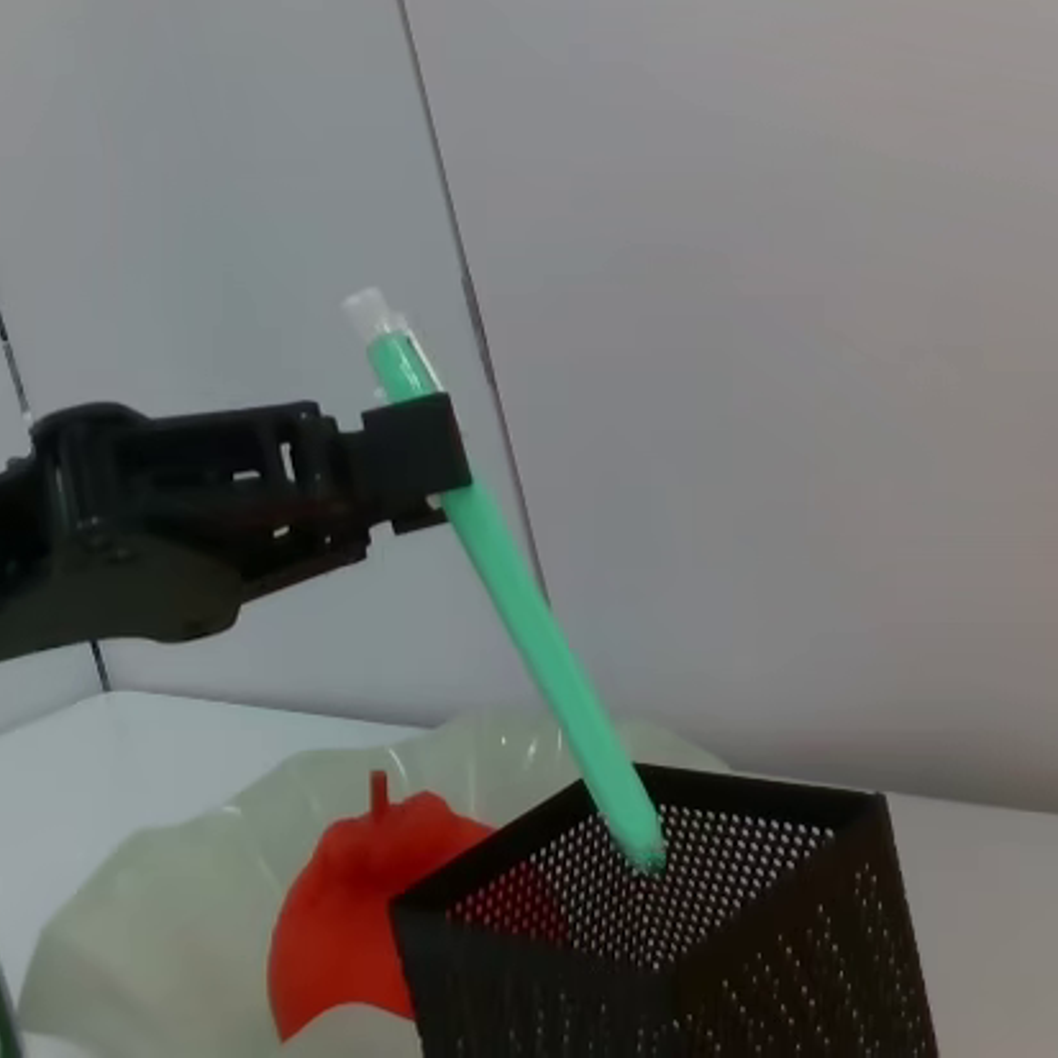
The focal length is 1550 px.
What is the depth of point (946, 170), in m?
0.500
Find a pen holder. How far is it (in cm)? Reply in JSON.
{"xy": [772, 944], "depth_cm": 27.4}
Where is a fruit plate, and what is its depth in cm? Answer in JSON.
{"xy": [152, 961], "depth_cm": 49.8}
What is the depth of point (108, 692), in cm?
98.7
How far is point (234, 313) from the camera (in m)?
0.800
